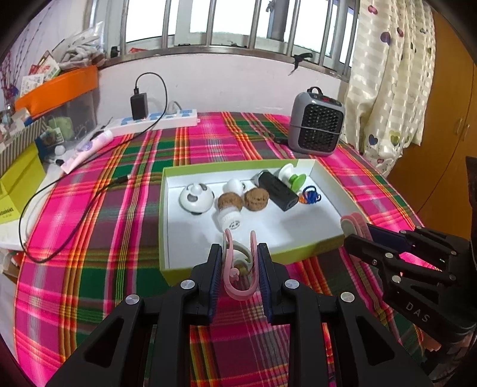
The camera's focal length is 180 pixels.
Operator: In pixel coordinates, is x of the grey fan heater near column 317, row 118 minus x of the white round gadget near column 196, row 199 positive or negative?
(A) negative
(B) positive
Robot: (B) positive
Operator: From the camera's perspective, is 'to the right of the pink clip near column 231, row 273' a wrong description of where the grey fan heater near column 317, row 118 is?
(A) no
(B) yes
Robot: (A) no
Operator: If you rescaled a life-size picture of the white round gadget near column 196, row 199 to the real size of the grey fan heater near column 317, row 118, would it get smaller?
(A) no
(B) yes
Robot: (A) no
Operator: Held at the same distance in front of a wrist camera, which would block less of the view, the white round gadget near column 196, row 199 or the grey fan heater near column 317, row 118?
(A) the grey fan heater
(B) the white round gadget
Robot: (B) the white round gadget
Operator: If a scanner read this picture from top to bottom, which of the grey fan heater near column 317, row 118 or the pink clip near column 231, row 273 would get scanned last?
(A) the pink clip
(B) the grey fan heater
Robot: (A) the pink clip
Operator: After rotating the image 180 degrees, would the white round gadget near column 196, row 199 be shown higher than the pink clip near column 231, row 273?
(A) yes
(B) no
Robot: (B) no
